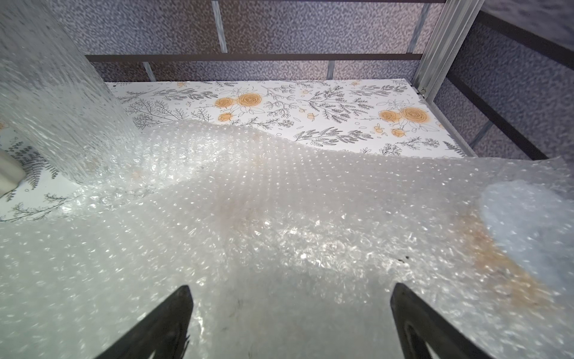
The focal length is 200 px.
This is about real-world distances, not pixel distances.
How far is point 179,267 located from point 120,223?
0.269 feet

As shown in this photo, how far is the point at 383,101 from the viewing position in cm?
33.7

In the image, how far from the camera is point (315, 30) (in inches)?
14.50

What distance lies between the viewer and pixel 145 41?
0.36 m

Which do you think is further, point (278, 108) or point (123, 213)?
point (278, 108)

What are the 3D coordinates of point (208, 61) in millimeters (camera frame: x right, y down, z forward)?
(-157, -216, 389)

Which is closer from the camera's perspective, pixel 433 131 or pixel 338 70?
pixel 433 131

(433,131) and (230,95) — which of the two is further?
(230,95)

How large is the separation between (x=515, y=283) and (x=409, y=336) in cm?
8.7

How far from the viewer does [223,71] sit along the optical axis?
1.326ft

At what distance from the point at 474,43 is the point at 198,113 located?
47.0 centimetres

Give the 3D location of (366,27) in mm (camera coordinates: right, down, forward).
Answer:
(142, -264, 371)

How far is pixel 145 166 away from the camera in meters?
0.24

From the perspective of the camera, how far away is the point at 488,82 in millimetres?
318

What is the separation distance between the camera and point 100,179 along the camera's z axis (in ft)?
0.74

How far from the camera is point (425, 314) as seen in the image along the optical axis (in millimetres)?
76

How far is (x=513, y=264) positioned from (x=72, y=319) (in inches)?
11.67
